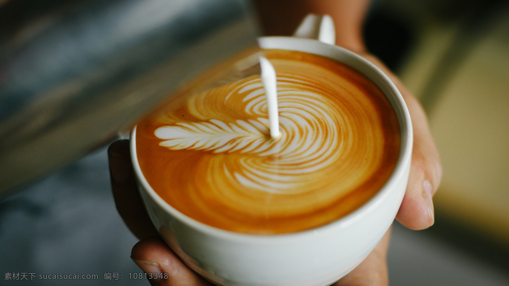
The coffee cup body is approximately 9 cm in width.
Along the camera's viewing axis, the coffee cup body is 17 cm out.
